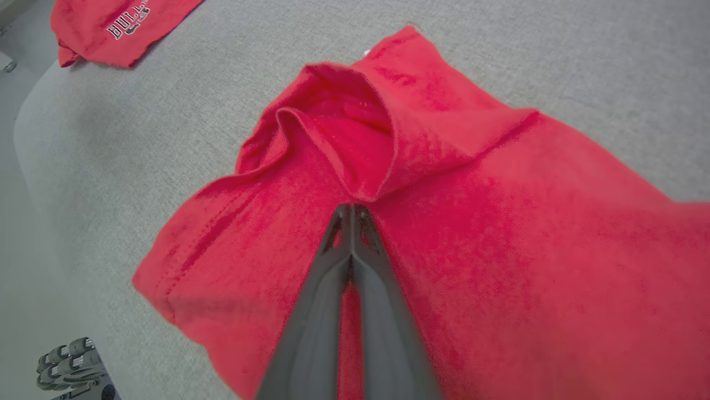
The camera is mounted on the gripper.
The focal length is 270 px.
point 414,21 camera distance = 17.8 cm
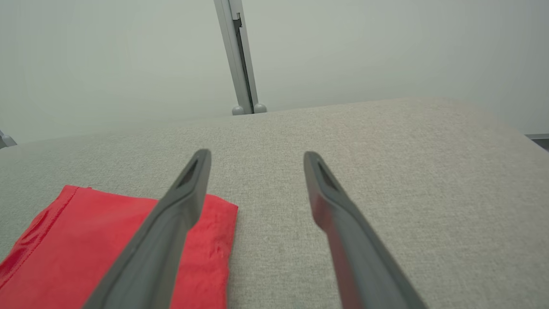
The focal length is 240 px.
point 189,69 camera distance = 65.0 cm
